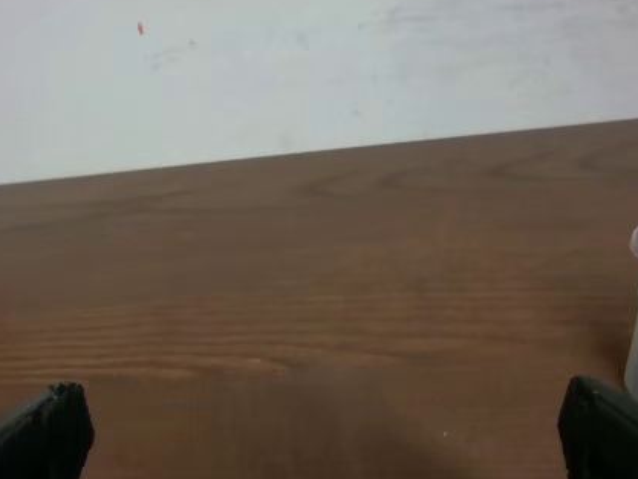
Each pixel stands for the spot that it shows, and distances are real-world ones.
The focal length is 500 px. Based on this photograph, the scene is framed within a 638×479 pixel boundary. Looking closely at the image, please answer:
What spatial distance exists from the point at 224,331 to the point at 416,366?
5.55 inches

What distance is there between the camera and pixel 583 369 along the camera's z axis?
30.2 centimetres

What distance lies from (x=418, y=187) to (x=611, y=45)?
0.913 feet

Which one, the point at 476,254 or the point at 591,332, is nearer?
the point at 591,332

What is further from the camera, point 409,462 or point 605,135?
point 605,135

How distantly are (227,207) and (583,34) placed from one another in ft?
1.43

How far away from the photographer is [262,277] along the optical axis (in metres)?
0.41

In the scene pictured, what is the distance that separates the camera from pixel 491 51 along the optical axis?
555 millimetres

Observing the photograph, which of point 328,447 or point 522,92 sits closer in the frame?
point 328,447

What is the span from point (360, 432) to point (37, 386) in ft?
0.73

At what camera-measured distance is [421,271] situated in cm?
39.9

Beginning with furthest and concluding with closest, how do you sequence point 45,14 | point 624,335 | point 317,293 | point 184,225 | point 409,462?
point 45,14
point 184,225
point 317,293
point 624,335
point 409,462

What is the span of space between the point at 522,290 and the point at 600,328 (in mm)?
57

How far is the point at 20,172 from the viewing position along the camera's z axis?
2.124 feet

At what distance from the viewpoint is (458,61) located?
56.2cm

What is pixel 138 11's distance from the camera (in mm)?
538

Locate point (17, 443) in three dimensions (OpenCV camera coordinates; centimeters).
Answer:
(-4.5, 3.0, 7.4)

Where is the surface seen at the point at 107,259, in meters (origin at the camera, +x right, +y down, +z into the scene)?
(-0.200, 0.019, 0.467)

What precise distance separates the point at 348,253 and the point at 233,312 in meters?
0.11

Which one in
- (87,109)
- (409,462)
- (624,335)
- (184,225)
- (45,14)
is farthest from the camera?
(87,109)

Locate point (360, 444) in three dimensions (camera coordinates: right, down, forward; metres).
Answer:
(0.023, 0.113, 0.277)

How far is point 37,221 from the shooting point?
55.3 centimetres

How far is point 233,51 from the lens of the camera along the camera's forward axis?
55.9 centimetres
